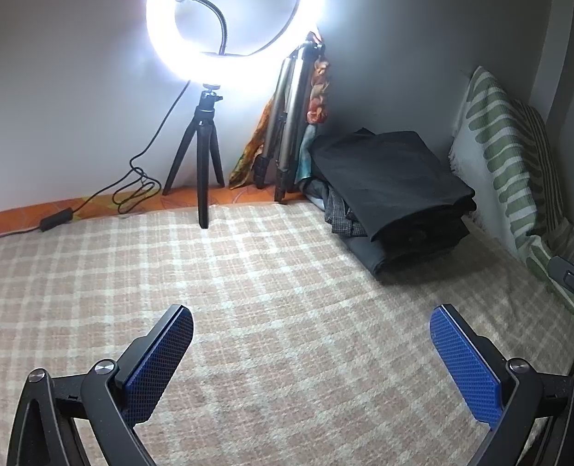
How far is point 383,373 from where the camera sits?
0.27 m

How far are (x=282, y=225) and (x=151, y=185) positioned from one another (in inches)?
9.44

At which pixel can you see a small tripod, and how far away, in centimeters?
(206, 148), 39.8 centimeters

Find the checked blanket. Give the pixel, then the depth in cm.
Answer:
(271, 286), 35.5 cm

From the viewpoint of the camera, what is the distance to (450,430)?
20.7 cm

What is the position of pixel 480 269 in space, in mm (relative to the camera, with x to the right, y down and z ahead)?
(373, 75, 454)

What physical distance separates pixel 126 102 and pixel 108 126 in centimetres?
4.8

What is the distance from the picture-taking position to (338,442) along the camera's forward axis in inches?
7.97

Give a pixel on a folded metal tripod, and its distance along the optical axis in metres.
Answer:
[289, 120], 0.438 metres

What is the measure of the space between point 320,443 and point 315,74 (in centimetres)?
49.4

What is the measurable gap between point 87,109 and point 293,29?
0.34 m

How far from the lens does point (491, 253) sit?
0.51 metres

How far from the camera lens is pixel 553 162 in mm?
773

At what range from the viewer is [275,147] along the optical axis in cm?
50.7

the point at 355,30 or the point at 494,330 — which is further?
the point at 355,30

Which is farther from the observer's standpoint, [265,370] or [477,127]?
[477,127]

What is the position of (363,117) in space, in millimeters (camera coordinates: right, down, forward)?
(167, -258, 575)

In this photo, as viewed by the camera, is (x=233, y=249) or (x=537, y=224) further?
(x=537, y=224)

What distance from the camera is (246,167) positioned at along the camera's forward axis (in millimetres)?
527

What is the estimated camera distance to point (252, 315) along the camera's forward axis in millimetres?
313
